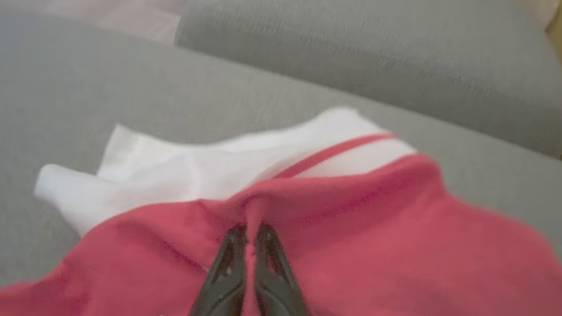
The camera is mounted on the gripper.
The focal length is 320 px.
<question>Camera distance of the spot at pixel (255, 42) in centimeters? Roughly is fine. Say it as you would aloud.</question>
<answer>Forty-four centimetres.</answer>
<question>Depth check: is the spot at pixel (285, 52) in front of the spot at pixel (120, 92) from the camera's point of view?</question>
<answer>No.</answer>
<question>How much farther into the scene does the spot at pixel (522, 89) lie than the spot at pixel (206, 142) in centimeters? Roughly is fine. Say it as you would aloud.</question>
<answer>Twenty-four centimetres.</answer>
<question>Of the spot at pixel (152, 23) and the spot at pixel (26, 223), which has the smaller depth?</question>
<answer>The spot at pixel (26, 223).</answer>
